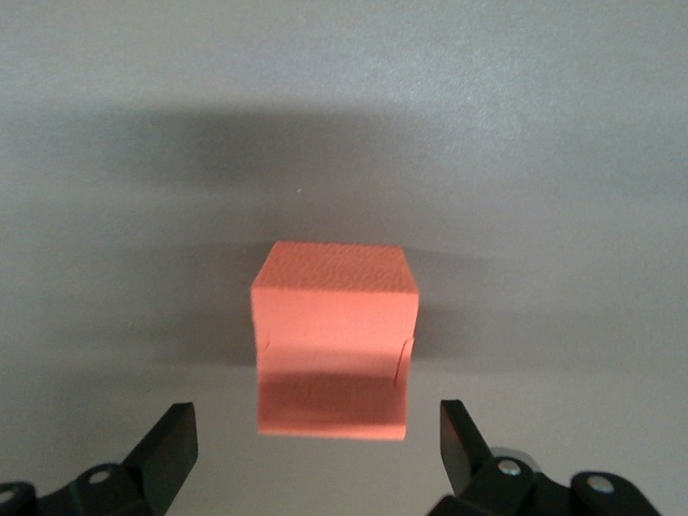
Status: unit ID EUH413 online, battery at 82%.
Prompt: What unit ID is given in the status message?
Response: The unit ID is EUH413.

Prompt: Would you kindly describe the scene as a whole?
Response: A single orange block with slightly creased sides rests on a smooth, plain grey surface. Soft, dark shadows extend across the surface around and beyond it. Two black gripper fingers with visible screws enter the view from the lower left and lower right.

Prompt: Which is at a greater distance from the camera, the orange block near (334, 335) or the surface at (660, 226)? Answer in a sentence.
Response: For the orange block near (334, 335) versus the surface at (660, 226), the deeper object is the surface at (660, 226).

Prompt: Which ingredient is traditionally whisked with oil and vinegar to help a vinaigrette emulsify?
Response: Mustard.

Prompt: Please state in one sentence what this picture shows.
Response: The picture shows an orange block on a plain grey surface, with the two black fingers of a gripper visible at the lower edge.

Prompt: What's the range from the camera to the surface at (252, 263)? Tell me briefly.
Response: The camera depth at the surface at (252, 263) is 20.7cm.

